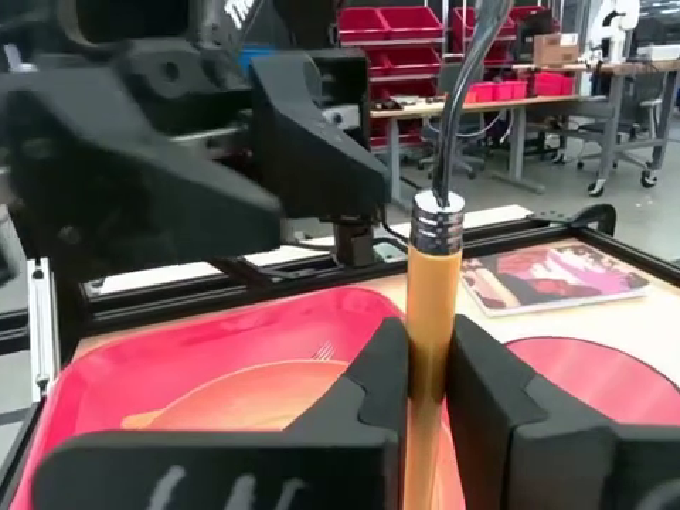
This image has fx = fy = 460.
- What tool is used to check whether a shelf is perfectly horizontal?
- A spirit level
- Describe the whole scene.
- In the foreground, black gripper fingers hold an upright utensil with an orange-yellow handle, with dark robot parts at the upper left. Below are a pinkish-red tray with an orange dish in it, a round red item, and a flat item with a colorful picture on it, like a book or magazine. Behind the table are workbenches, red bins and a gray floor.
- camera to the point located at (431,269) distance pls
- about 8.1 cm
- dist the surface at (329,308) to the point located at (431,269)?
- about 47.6 cm
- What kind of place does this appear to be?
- It looks like a lab or workshop with workbenches and red storage bins in the background.
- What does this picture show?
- A black gripper is holding a utensil with an orange-yellow handle and a metal neck above a table with a pinkish-red tray.
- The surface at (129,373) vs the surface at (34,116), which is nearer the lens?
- the surface at (34,116)
